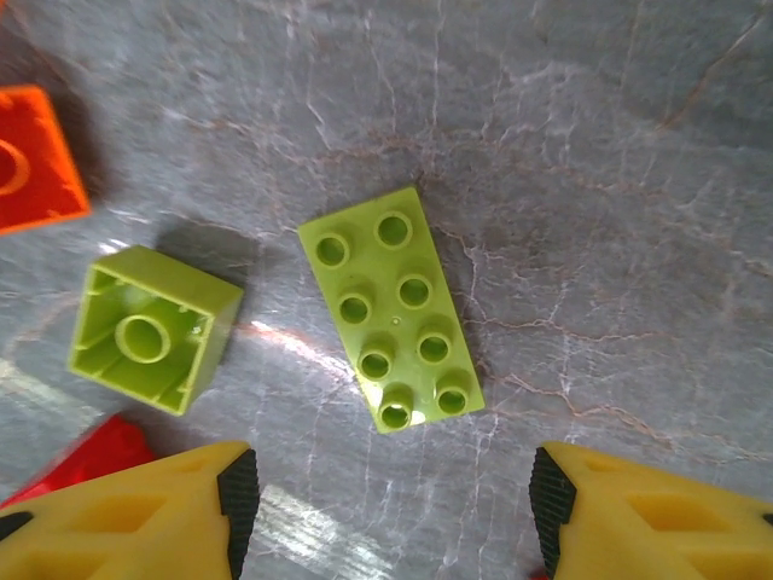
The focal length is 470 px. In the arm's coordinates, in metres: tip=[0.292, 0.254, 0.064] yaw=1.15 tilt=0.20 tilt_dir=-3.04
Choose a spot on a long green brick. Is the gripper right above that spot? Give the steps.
Long green brick: at (389, 308)
Spot straight below the gripper: (406, 378)
Gap right in the picture ≈ -0.005 m
Gap up in the picture ≈ 0.020 m
Picture right, in the arm's axes = (cos(yaw), sin(yaw)) = (cos(1.15), sin(1.15)) = (0.408, 0.913)
Picture up, in the arm's axes = (-sin(yaw), cos(yaw)) = (-0.913, 0.408)
Move = gap right * picture right + gap up * picture up = -0.005 * (0.408, 0.913) + 0.020 * (-0.913, 0.408) = (-0.020, 0.004) m
Goal = tip + move = (0.292, 0.254) + (-0.020, 0.004) = (0.272, 0.258) m
Distance to move = sqrt((-0.020)^2 + 0.004^2) = 0.02040 m
Lined up (within 0.02 m)? 0.02040 >= 0.02, so no
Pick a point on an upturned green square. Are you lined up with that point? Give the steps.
Upturned green square: at (152, 328)
Spot straight below the gripper: (406, 378)
Gap right in the picture ≈ -0.066 m
Gap up in the picture ≈ 0.015 m
Picture right, in the arm's axes = (cos(yaw), sin(yaw)) = (cos(1.15), sin(1.15)) = (0.408, 0.913)
Picture up, in the arm's axes = (-sin(yaw), cos(yaw)) = (-0.913, 0.408)
Move = gap right * picture right + gap up * picture up = -0.066 * (0.408, 0.913) + 0.015 * (-0.913, 0.408) = (-0.041, -0.054) m
Goal = tip + move = (0.292, 0.254) + (-0.041, -0.054) = (0.251, 0.200) m
Distance to move = sqrt((-0.041)^2 + (-0.054)^2) = 0.068 m
Lined up (within 0.02 m)? 0.068 >= 0.02, so no
